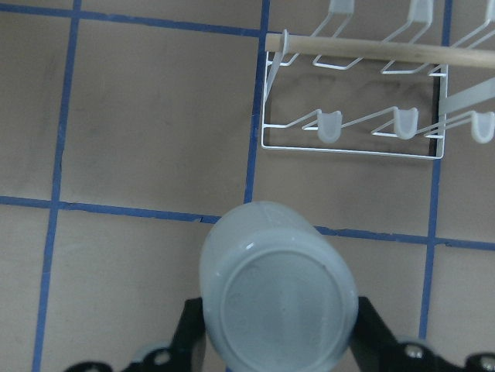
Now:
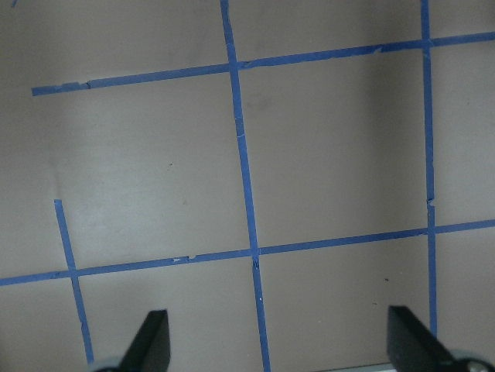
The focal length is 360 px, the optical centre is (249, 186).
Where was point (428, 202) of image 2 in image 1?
out of view
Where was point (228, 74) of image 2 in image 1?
[48, 210]
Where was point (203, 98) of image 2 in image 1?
[17, 227]
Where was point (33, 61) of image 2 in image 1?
out of view
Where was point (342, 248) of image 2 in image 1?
out of view
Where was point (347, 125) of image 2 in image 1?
[155, 284]
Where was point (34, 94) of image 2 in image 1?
out of view
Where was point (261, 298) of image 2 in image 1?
out of view
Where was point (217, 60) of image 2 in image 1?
[41, 194]
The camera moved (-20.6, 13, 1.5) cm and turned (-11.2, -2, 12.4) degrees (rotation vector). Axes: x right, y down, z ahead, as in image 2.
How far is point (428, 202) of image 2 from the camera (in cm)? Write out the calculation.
Match in image 1: out of view, so can't triangulate
Depth ≈ 47.3 cm
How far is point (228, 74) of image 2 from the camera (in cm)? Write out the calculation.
Match in image 1: (48, 210)
Lens distortion: small
With the camera's turn undone = (48, 210) rotated by (11.2, 2, -12.4) degrees = (67, 181)
Shift in x = 67 - 228 = -161 px
Pixels from centre = 67 - 249 = -182 px
Depth = (focal length · move right - pixels from centre · move ahead) / shift = (360 · (-20.6) - (-182) · 1.5) / (-161) = (-7416 - (-273)) / (-161) = -7143 / (-161) = 44.4 cm
